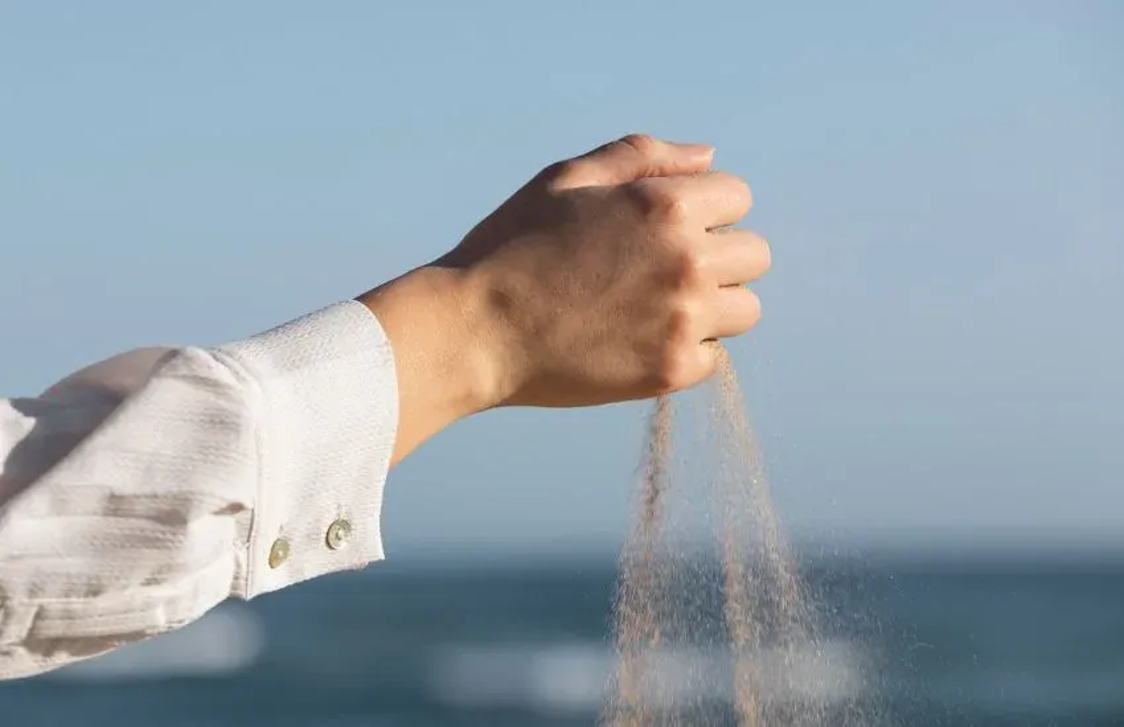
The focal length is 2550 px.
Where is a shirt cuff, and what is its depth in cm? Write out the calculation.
Position in the image: (316, 444)
Edges: (303, 579), (335, 304)
Apparent span = sqrt((335 - 303)^2 + (579 - 304)^2) = 277 px
Physical span: about 10.2 cm
Distance = focal length * physical span / apparent span = 2550 * 10.2 / 277 = 93.9 cm
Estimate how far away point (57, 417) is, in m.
0.918
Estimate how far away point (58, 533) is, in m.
0.879
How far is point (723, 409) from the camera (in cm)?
119.6
